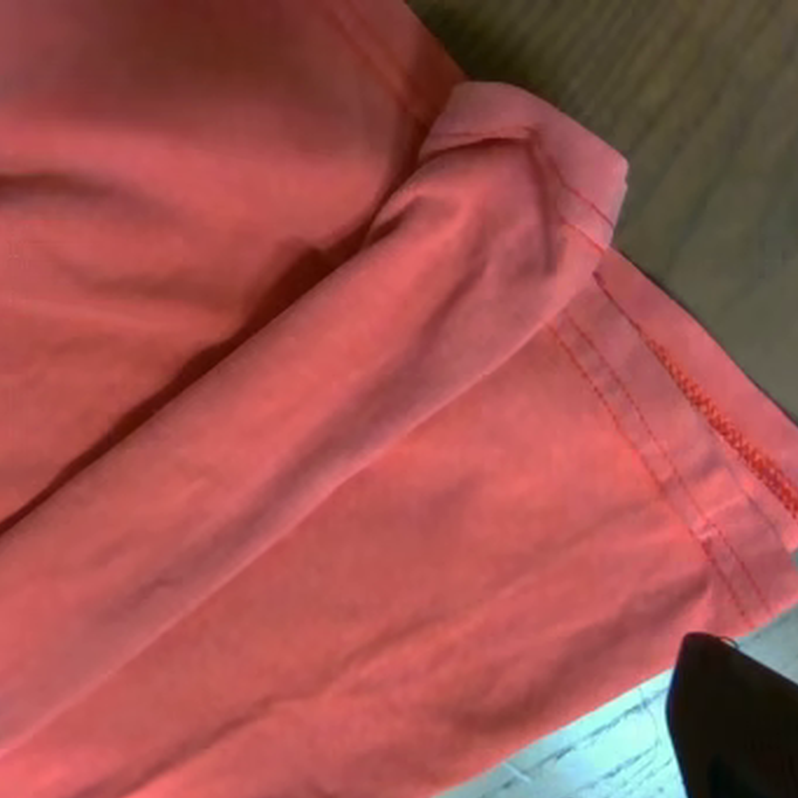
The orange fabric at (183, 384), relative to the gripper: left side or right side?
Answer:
left
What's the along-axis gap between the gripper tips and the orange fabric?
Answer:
roughly 0.145 m
